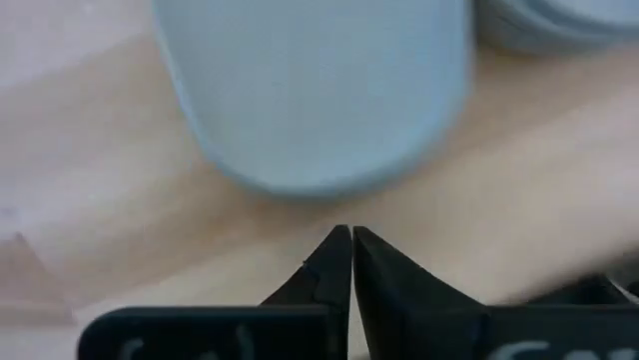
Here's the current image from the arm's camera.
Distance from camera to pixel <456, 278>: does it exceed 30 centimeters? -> nope
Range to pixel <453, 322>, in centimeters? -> about 4.3 centimeters
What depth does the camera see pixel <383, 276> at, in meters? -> about 0.070 meters
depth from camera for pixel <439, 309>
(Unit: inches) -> about 2.2 inches
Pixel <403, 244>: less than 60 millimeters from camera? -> nope
